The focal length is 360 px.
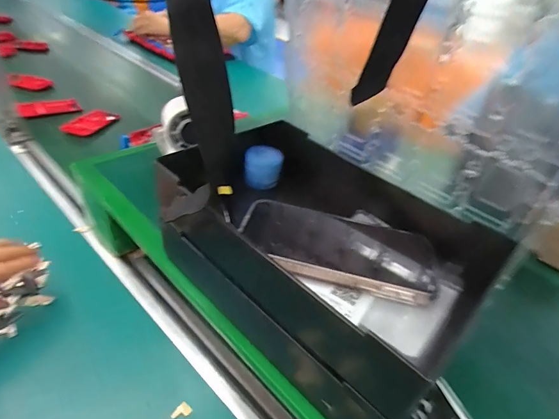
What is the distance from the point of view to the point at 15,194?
2.319 feet

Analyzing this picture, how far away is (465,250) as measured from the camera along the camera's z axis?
0.33m

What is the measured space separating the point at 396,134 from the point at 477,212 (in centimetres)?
9.3

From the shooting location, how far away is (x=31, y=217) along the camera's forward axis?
686 mm

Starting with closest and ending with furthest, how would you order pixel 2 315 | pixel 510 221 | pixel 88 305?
1. pixel 510 221
2. pixel 2 315
3. pixel 88 305

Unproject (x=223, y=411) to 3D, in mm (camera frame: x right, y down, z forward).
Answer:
(-55, 200, 362)

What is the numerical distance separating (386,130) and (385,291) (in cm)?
14.1

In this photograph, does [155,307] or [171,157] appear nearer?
[171,157]

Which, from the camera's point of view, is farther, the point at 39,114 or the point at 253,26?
the point at 253,26

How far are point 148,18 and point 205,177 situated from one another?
1053mm

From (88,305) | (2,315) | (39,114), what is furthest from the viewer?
(39,114)

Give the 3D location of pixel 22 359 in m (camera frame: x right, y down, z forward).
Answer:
(-0.311, 0.181, 0.441)

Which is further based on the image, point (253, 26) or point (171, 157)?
point (253, 26)

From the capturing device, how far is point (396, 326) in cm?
26.7

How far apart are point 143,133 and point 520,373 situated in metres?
0.67

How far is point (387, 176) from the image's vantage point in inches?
13.77

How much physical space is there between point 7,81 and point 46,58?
0.32 metres

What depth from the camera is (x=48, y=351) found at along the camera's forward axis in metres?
0.45

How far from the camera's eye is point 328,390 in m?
0.39

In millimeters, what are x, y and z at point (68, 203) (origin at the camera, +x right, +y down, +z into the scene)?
(-339, -10, 584)

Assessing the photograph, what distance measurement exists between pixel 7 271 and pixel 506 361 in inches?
20.63

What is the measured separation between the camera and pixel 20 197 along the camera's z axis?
0.70 m

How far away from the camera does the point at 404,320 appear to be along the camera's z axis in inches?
10.64
